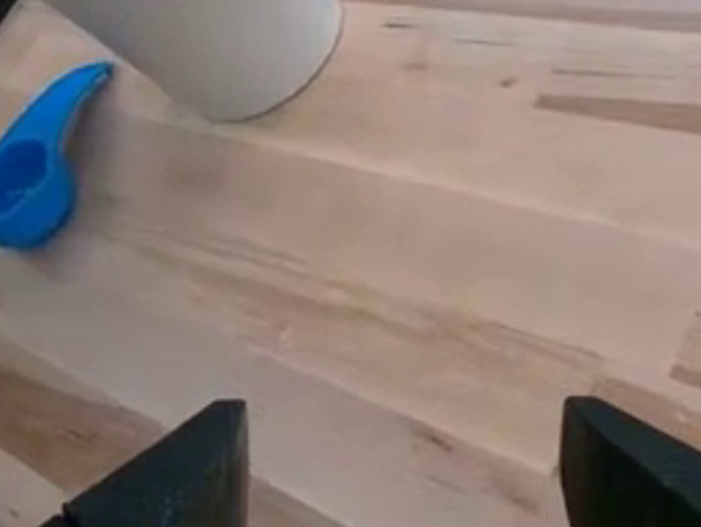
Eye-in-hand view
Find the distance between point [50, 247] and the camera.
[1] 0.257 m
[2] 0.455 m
[2] 0.455 m
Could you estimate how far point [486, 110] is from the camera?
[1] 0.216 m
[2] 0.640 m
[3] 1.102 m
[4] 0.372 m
[4] 0.372 m
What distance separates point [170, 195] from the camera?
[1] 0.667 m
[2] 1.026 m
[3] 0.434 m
[3] 0.434 m
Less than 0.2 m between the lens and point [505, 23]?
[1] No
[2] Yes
[1] No
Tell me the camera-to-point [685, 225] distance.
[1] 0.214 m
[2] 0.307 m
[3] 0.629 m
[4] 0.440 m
[2] 0.307 m
